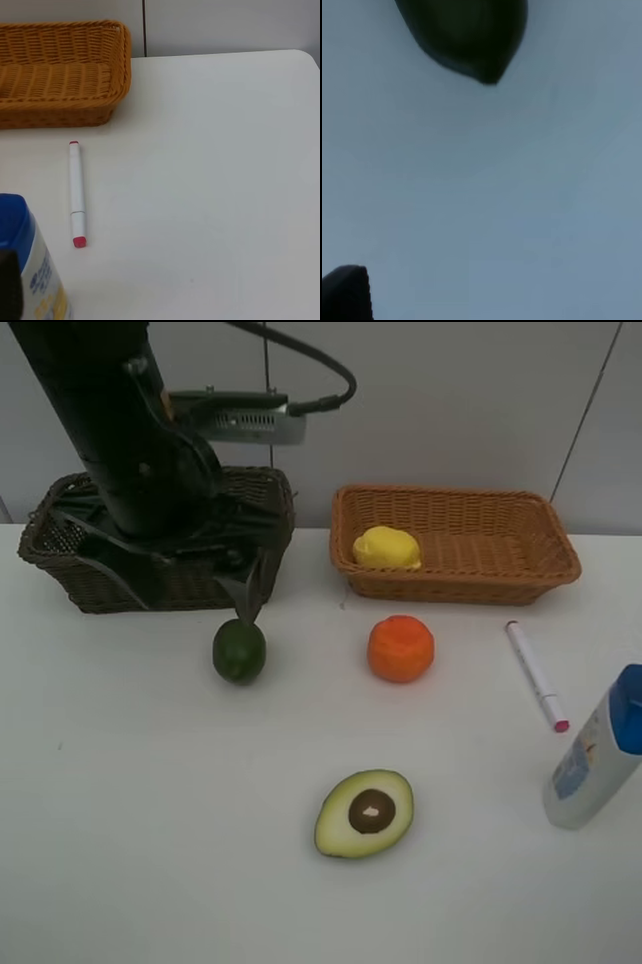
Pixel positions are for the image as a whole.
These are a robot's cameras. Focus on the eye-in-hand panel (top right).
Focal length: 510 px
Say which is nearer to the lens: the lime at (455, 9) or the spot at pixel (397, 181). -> the lime at (455, 9)
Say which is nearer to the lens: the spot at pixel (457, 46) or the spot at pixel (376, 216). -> the spot at pixel (457, 46)
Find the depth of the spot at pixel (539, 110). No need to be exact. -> 28 centimeters
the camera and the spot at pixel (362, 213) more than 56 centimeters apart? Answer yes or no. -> no
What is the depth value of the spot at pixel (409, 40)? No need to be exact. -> 28 centimeters
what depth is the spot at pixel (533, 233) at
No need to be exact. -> 30 centimeters
